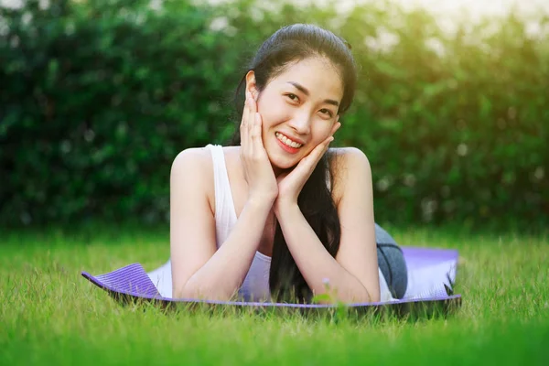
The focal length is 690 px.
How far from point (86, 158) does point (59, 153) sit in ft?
1.01

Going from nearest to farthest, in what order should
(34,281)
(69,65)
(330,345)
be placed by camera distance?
(330,345) < (34,281) < (69,65)

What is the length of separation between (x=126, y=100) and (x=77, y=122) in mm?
576

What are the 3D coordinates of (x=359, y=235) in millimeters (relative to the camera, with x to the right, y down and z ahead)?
(401, 250, 3256)

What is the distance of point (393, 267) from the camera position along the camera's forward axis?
422 centimetres

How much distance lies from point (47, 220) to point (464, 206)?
14.8 ft

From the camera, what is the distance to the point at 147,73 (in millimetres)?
7184

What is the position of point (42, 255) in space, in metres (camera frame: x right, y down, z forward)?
(-1.79, 0.56, 5.29)

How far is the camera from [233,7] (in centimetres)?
753

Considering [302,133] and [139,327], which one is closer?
[139,327]

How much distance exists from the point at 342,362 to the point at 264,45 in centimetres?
189

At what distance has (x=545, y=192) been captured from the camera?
7.38m

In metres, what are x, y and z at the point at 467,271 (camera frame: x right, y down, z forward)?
(1.29, 0.59, 4.61)

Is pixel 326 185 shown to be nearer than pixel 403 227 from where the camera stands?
Yes

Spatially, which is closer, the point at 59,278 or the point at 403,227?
the point at 59,278

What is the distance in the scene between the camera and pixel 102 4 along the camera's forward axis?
7293 millimetres

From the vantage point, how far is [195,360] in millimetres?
2090

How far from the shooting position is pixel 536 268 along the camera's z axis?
4.38 m

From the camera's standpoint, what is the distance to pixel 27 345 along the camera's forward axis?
2322 millimetres

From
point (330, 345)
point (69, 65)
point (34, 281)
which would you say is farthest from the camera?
point (69, 65)

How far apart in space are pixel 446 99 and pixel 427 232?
4.71ft

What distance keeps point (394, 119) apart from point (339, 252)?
436 cm

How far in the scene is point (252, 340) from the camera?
2346 mm
